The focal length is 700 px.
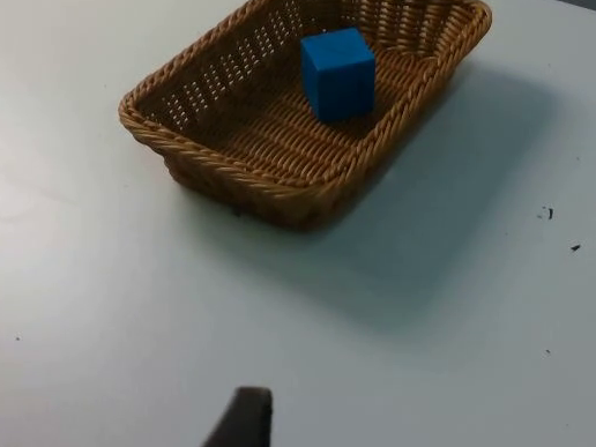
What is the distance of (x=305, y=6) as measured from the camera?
67.0 centimetres

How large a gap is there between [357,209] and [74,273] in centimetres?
21.2

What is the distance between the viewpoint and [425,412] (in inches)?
16.39

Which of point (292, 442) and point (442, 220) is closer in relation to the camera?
point (292, 442)

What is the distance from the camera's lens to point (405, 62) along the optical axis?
0.648 metres

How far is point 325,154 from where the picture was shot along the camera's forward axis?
56.2cm

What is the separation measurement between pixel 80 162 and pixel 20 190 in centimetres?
5.2

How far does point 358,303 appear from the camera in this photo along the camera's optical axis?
1.556 ft

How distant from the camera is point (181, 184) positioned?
55.8 centimetres

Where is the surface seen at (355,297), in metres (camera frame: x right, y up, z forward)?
(0.039, -0.050, 0.477)

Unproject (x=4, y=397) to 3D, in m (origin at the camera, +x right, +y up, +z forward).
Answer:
(-0.181, -0.108, 0.434)

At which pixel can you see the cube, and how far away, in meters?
(337, 72), 0.557 meters

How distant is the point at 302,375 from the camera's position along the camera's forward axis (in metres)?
0.436

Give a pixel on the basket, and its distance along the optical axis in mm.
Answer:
(233, 168), 475 mm

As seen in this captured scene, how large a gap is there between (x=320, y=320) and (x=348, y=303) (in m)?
0.024

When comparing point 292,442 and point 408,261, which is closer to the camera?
point 292,442

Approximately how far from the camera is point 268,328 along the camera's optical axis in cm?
46.3

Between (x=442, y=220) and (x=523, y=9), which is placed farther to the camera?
(x=523, y=9)

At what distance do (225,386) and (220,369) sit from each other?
1.3cm
